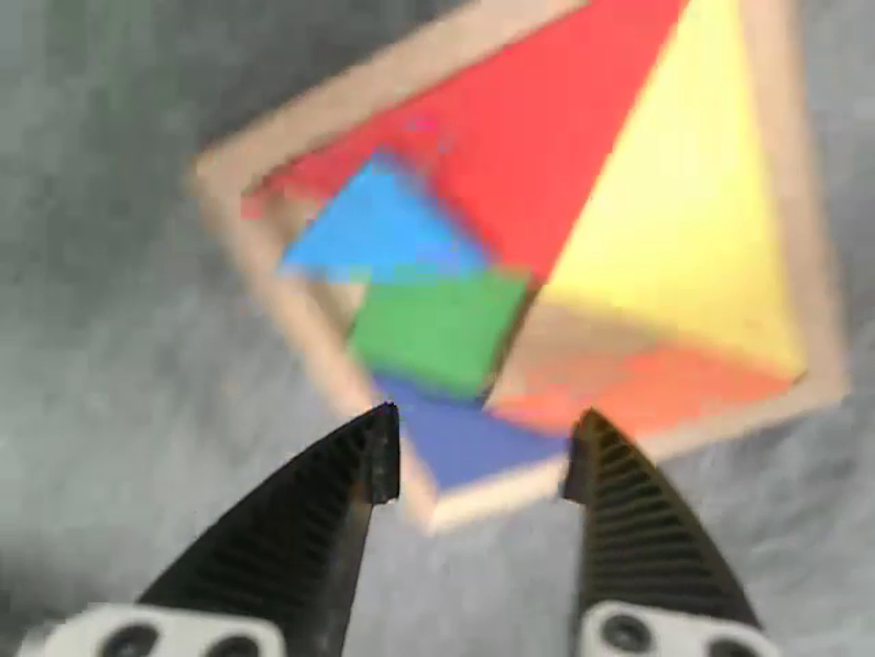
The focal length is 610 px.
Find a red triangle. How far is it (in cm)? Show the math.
Location: (512, 137)
Edges: (463, 70), (559, 250)
Apparent size = √((559 − 463)² + (250 − 70)²) = 204 px
Physical size ≈ 4.5 cm
Depth = focal length × physical size / apparent size = 610 × 4.5 / 204 = 13.5 cm
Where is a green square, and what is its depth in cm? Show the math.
Location: (435, 334)
Edges: (366, 296), (502, 341)
Apparent size = √((502 − 366)² + (341 − 296)²) = 143 px
Physical size ≈ 3.6 cm
Depth = focal length × physical size / apparent size = 610 × 3.6 / 143 = 15.4 cm
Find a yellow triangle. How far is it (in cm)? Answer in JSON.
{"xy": [673, 245], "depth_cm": 14.3}
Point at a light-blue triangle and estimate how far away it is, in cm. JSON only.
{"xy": [380, 232], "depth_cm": 14.3}
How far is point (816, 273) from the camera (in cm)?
14.5
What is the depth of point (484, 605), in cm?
21.9
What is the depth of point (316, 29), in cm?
13.7
